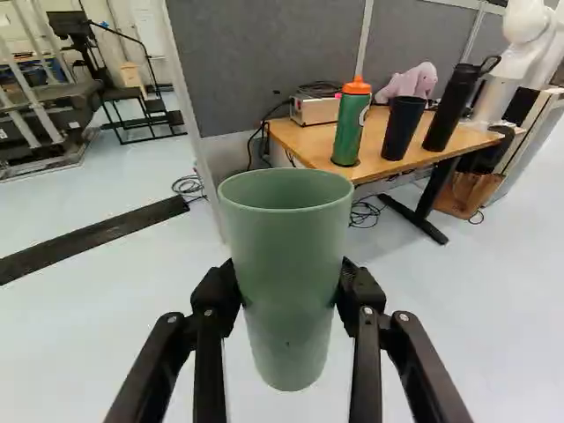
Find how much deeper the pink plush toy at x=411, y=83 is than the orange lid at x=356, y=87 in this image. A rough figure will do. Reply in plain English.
Relative to the orange lid at x=356, y=87, the pink plush toy at x=411, y=83 is further back by 19 inches.
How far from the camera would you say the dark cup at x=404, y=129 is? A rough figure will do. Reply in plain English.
From the viewpoint of this photo, the dark cup at x=404, y=129 is 23 inches away.
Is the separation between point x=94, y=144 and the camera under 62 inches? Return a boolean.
false
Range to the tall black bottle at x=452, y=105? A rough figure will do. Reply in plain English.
Looking through the camera, the tall black bottle at x=452, y=105 is about 24 inches away.
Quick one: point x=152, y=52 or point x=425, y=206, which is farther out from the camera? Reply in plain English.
Checking point x=425, y=206 against point x=152, y=52, the farther from the camera turns out to be point x=152, y=52.
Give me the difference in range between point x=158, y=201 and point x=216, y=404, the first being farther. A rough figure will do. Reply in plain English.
The extra depth of point x=158, y=201 over point x=216, y=404 is 60 inches.
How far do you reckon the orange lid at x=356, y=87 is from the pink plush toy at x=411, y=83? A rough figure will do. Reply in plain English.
The orange lid at x=356, y=87 and the pink plush toy at x=411, y=83 sit about 28 inches from each other.
